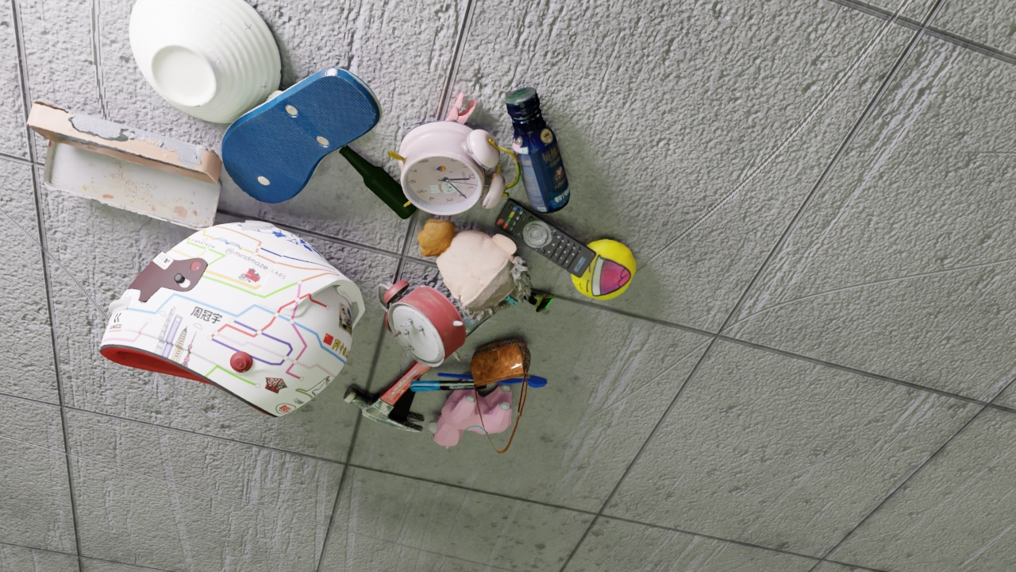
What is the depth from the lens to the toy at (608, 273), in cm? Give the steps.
Edge pixels: (619, 241), (591, 298)
True span parallel to the image plane ≈ 8.9 cm
Span in pixels = √((619 − 591)² + (298 − 241)²) = 64 px
Focal length ≈ 730 px
Depth = focal length × true span / span in pixels = 730 × 8.9 / 64 = 101.5 cm
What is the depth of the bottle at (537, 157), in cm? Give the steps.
Edge pixels: (516, 89), (556, 211)
True span parallel to the image plane ≈ 16.0 cm
Span in pixels = √((556 − 516)² + (211 − 89)²) = 128 px
Depth = focal length × true span / span in pixels = 730 × 16.0 / 128 = 91.2 cm
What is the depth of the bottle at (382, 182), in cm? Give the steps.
Edge pixels: (342, 147), (412, 213)
True span parallel to the image plane ≈ 12.7 cm
Span in pixels = √((412 − 342)² + (213 − 147)²) = 96 px
Depth = focal length × true span / span in pixels = 730 × 12.7 / 96 = 96.6 cm
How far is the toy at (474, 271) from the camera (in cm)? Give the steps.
Edge pixels: (420, 249), (517, 249)
True span parallel to the image plane ≈ 13.3 cm
Span in pixels = 517 − 420 = 97 px
Depth = focal length × true span / span in pixels = 730 × 13.3 / 97 = 100.1 cm
